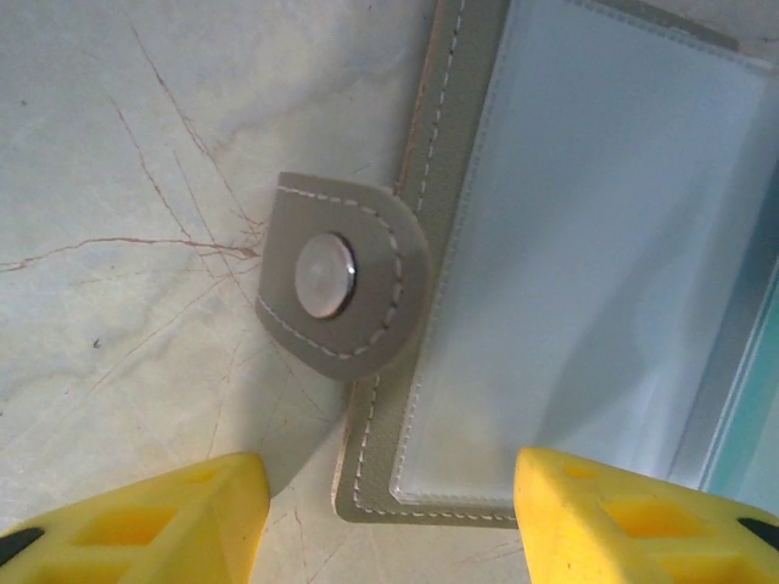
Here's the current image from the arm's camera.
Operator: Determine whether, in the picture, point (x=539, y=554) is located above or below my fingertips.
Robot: Below.
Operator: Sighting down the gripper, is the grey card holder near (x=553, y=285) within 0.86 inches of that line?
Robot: Nope.
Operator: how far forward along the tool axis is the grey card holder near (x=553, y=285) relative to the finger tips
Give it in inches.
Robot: 0.6
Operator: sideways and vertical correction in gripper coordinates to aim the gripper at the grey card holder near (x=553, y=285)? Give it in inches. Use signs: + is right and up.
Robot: 1.3, 1.3
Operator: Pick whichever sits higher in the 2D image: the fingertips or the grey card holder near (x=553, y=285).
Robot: The grey card holder near (x=553, y=285).
